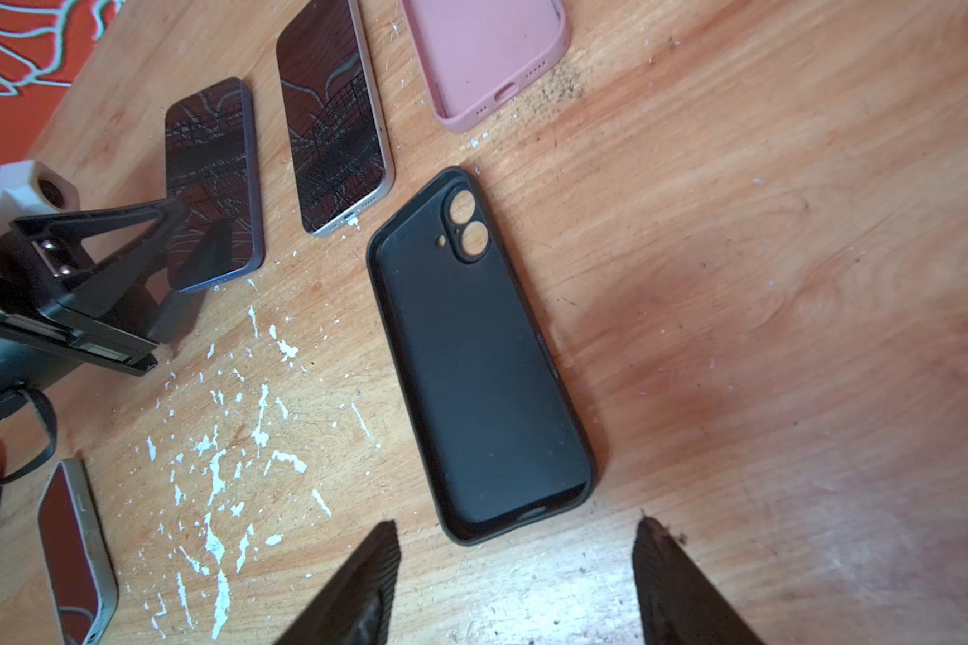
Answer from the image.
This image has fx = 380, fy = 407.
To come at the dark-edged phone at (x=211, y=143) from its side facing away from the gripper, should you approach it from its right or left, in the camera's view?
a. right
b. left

b. left

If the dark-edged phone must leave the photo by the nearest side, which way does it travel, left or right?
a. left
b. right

a. left

